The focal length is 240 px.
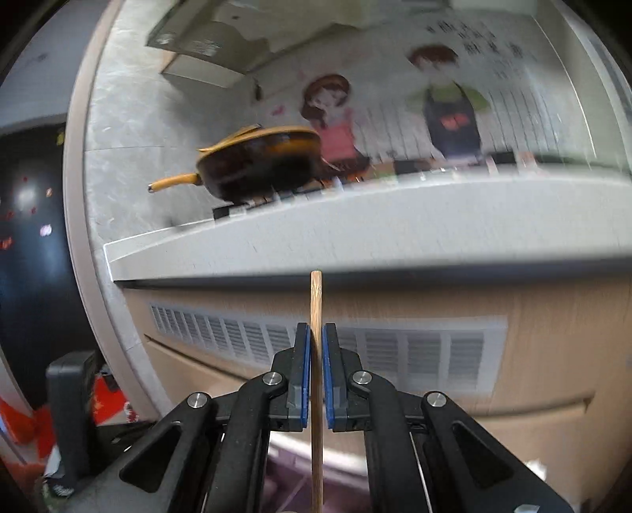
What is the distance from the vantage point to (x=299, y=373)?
0.272 feet

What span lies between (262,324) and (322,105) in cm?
75.2

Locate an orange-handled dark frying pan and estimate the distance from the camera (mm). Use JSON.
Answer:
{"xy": [257, 162], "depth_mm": 430}

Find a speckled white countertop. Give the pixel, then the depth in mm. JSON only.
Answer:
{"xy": [356, 229], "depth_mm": 159}

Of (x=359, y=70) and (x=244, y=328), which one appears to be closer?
(x=244, y=328)

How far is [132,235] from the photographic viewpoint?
0.562m

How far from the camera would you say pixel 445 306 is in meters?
0.165

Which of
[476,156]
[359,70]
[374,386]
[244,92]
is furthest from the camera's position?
[244,92]

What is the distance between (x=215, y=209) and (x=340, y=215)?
1.558 feet

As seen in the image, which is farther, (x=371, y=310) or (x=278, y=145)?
(x=278, y=145)

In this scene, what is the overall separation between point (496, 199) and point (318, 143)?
44.8 cm

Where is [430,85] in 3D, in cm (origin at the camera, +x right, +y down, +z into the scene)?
(34.7, -54.3, 51.4)

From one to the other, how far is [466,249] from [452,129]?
0.639 m

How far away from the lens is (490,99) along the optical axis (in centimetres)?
43.8

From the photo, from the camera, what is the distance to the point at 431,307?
17.1 cm

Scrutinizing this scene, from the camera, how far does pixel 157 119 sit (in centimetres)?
58.9

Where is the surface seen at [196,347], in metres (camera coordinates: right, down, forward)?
(-0.200, 0.135, 0.362)

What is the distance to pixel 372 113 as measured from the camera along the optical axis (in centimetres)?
63.1

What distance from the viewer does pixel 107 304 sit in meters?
0.479

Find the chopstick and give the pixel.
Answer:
(316, 355)
